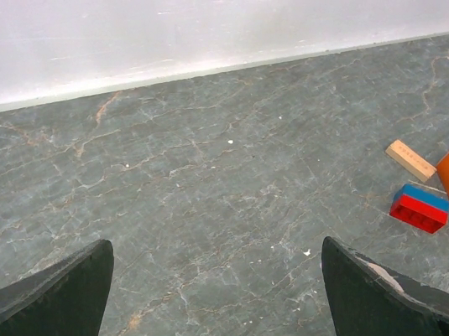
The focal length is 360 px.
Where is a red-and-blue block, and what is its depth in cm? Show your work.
Location: (418, 209)
Edge pixels: (413, 225), (427, 191)
Size in the image = √((427 − 413)² + (225 − 191)²) = 37 px
Actual size ≈ 5.0 cm
Distance from the camera = focal length × actual size ÷ size in the image = 360 × 5.0 ÷ 37 = 48.6 cm
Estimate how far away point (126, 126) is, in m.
0.56
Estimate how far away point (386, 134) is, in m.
0.59
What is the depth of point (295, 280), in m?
0.45
